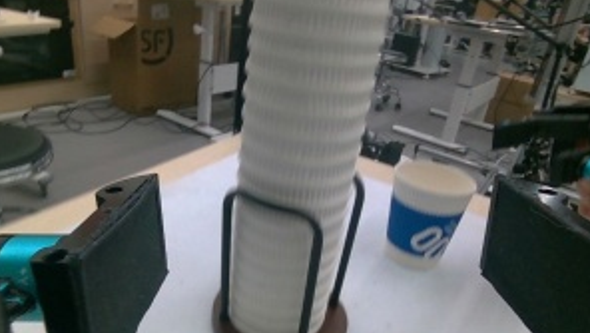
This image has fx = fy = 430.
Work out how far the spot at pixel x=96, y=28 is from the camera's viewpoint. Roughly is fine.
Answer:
96 inches.
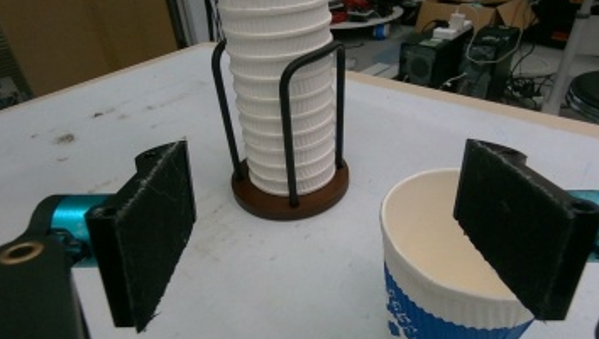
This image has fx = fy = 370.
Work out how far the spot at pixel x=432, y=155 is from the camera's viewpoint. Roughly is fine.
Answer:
14 inches.
